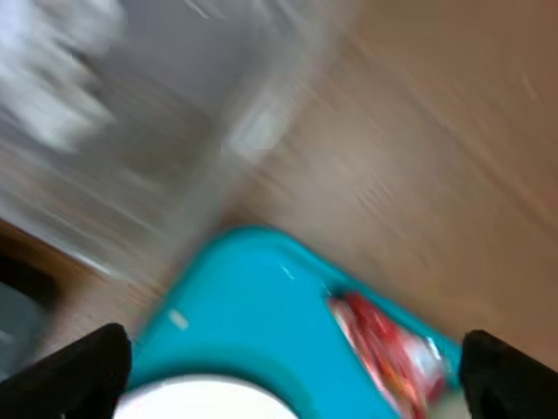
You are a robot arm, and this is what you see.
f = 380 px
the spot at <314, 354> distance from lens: 30.9 cm
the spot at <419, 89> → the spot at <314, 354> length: 22.5 cm
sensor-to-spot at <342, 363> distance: 31.4 cm
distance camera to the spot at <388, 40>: 26.9 cm
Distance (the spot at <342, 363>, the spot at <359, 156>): 17.2 cm
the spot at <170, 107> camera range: 25.8 cm
